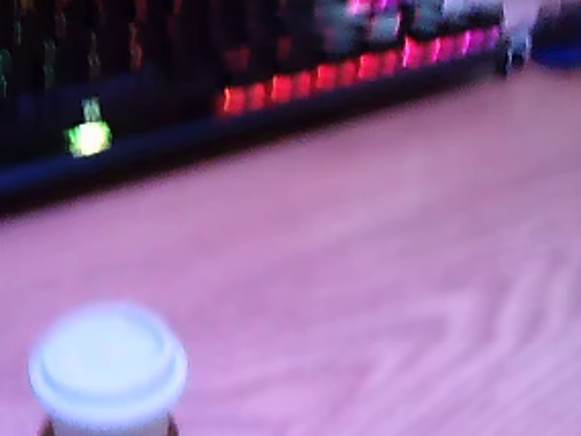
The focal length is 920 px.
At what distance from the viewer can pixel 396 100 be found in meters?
0.444

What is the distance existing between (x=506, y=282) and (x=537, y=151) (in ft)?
0.343

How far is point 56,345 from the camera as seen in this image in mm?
209

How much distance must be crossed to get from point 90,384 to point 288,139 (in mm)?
221

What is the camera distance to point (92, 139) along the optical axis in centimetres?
33.7

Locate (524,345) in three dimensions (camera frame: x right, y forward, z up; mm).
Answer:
(71, 290, -40)

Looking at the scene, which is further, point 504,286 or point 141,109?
point 141,109

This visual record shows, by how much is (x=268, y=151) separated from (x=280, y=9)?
71 millimetres

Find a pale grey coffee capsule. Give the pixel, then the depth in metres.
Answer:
(107, 400), 0.197 metres

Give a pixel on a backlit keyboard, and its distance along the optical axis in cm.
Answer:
(196,53), 37.6 cm

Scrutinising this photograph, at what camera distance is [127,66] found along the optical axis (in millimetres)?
359

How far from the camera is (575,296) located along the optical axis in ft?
1.035

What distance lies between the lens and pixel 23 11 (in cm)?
39.0

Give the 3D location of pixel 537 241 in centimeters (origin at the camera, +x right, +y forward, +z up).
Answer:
(8.7, 34.3, -0.9)

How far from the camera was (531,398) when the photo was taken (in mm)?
269

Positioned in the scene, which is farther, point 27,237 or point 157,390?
point 27,237

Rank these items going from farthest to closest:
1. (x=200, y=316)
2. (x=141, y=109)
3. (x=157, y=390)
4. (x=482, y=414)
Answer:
(x=141, y=109)
(x=200, y=316)
(x=482, y=414)
(x=157, y=390)

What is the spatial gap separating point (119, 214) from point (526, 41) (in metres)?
0.239

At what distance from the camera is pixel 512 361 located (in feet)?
0.928
